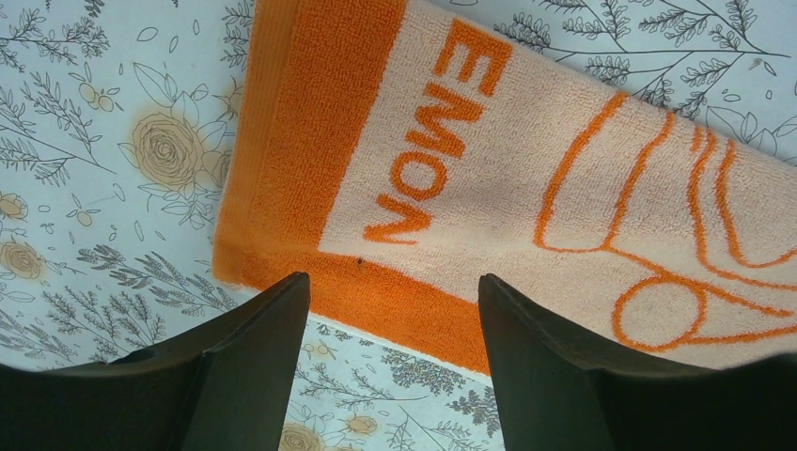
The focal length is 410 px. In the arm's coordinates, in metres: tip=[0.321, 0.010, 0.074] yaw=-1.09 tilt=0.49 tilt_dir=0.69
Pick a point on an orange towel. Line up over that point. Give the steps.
Orange towel: at (444, 163)
Going straight down, the gripper lands at: (408, 223)
Offset right in the image ≈ 0.016 m
Offset up in the image ≈ 0.030 m
Image right, in the arm's axes = (cos(yaw), sin(yaw)) = (cos(-1.09), sin(-1.09)) = (0.462, -0.887)
Image up, in the arm's axes = (-sin(yaw), cos(yaw)) = (0.887, 0.462)
Move = offset right × image right + offset up × image up = 0.016 × (0.462, -0.887) + 0.030 × (0.887, 0.462) = (0.034, 0.000) m
Goal = tip + move = (0.321, 0.010) + (0.034, 0.000) = (0.355, 0.010) m
Distance to move = √(0.034² + 0.000²) = 0.034 m
Lined up already (within 0.02 m)? 0.034 ≥ 0.02, so no
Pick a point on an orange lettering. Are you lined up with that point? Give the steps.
Orange lettering: at (485, 46)
Going straight down, the gripper lands at: (408, 223)
Offset right in the image ≈ 0.031 m
Offset up in the image ≈ 0.081 m
Image right, in the arm's axes = (cos(yaw), sin(yaw)) = (cos(-1.09), sin(-1.09)) = (0.462, -0.887)
Image up, in the arm's axes = (-sin(yaw), cos(yaw)) = (0.887, 0.462)
Move = offset right × image right + offset up × image up = 0.031 × (0.462, -0.887) + 0.081 × (0.887, 0.462) = (0.086, 0.010) m
Goal = tip + move = (0.321, 0.010) + (0.086, 0.010) = (0.407, 0.020) m
Distance to move = √(0.086² + 0.010²) = 0.087 m
Lined up (within 0.02 m)? 0.087 ≥ 0.02, so no
